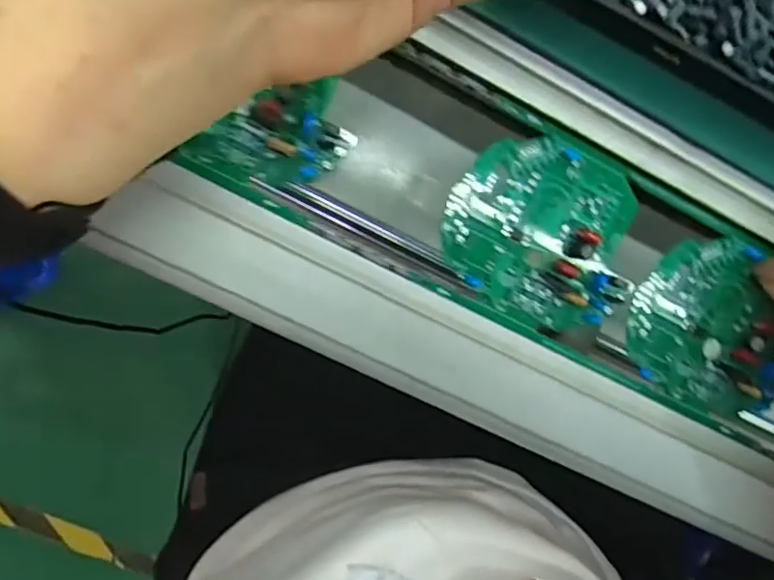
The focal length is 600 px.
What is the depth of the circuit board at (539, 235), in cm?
28.3
